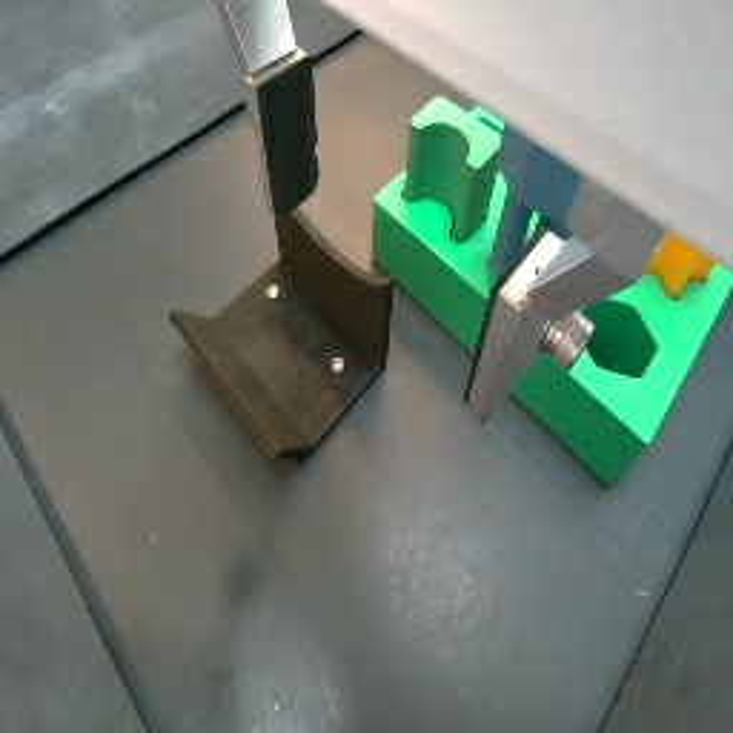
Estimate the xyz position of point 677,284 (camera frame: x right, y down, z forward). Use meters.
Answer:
(0.220, -0.042, 0.306)

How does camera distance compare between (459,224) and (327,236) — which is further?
(327,236)

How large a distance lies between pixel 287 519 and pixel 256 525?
21 mm

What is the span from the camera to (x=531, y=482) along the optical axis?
30.7 cm

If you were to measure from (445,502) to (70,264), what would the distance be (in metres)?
0.352

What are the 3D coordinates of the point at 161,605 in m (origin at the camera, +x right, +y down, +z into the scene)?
(-0.120, 0.110, 0.271)

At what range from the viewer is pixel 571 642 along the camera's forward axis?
0.263 meters

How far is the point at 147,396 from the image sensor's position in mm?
334

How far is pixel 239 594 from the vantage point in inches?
10.80

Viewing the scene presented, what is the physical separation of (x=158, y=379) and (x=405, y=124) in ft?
1.041

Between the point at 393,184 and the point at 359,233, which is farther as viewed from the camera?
the point at 359,233

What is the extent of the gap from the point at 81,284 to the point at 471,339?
0.327 meters

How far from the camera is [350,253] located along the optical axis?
39.7 centimetres

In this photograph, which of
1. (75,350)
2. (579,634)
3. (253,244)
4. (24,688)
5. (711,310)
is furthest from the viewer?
(253,244)

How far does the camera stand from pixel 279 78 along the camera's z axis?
0.147 meters

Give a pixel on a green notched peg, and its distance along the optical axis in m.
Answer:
(450, 158), 0.326 m

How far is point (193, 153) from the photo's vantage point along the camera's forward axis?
0.454 meters

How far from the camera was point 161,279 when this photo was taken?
1.254ft
